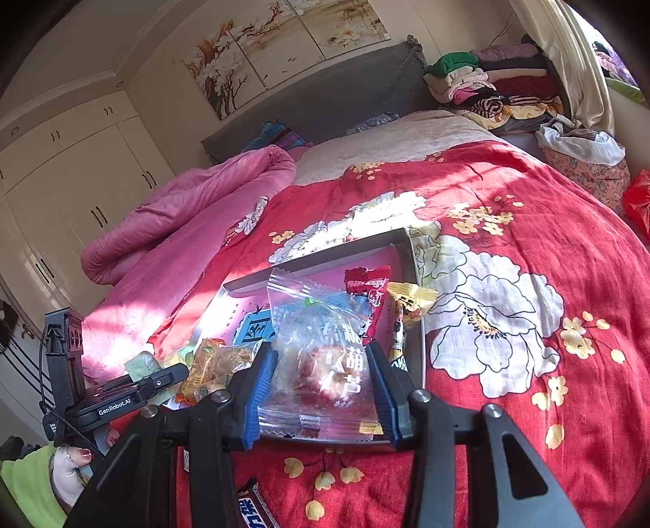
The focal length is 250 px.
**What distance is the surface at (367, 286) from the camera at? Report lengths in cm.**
about 18.6 cm

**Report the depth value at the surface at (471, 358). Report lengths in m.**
about 0.161 m

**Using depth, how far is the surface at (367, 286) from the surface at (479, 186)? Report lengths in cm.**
about 31.5 cm

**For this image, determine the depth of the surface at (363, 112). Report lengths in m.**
about 1.560 m

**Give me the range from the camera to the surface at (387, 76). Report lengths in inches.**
about 52.5 in

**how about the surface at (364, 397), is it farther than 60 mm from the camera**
yes

